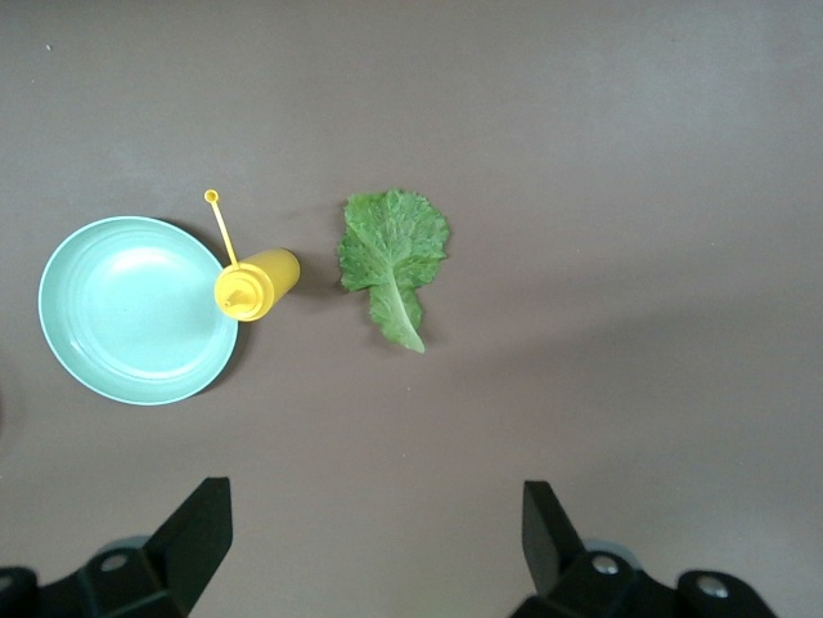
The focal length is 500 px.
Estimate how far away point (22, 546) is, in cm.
57.7
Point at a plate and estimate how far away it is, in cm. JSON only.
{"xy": [133, 321], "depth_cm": 52.9}
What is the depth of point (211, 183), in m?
0.511
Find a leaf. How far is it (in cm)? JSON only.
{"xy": [390, 251], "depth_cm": 51.6}
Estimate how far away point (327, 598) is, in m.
0.617
